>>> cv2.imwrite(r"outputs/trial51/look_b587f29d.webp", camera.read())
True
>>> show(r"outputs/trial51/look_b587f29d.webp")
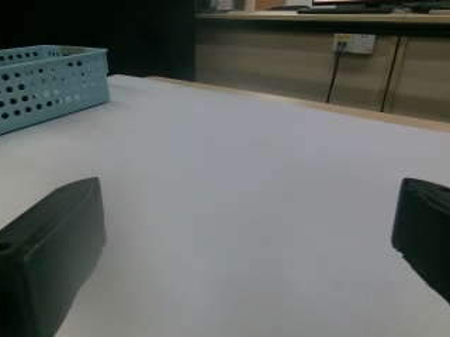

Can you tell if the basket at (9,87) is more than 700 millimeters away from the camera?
no

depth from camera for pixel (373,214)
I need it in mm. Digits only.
242

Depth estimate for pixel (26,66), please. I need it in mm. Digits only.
393

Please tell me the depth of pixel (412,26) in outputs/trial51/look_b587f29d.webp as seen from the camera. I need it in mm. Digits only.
1209

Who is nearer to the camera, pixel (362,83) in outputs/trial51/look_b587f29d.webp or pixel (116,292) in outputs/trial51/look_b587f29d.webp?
pixel (116,292) in outputs/trial51/look_b587f29d.webp

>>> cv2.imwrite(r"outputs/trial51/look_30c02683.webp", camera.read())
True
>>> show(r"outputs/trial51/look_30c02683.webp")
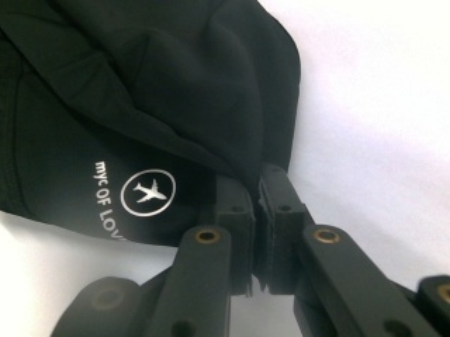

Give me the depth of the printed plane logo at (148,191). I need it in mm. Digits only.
102

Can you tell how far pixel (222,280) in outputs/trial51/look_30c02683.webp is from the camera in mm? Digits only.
56

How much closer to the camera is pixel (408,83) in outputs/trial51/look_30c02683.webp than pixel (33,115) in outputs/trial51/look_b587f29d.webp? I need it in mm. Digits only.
245

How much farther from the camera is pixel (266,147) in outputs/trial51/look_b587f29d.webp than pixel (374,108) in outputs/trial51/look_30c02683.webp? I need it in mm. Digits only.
181

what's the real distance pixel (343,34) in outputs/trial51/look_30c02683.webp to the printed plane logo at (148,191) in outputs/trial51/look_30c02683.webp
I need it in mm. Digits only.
174

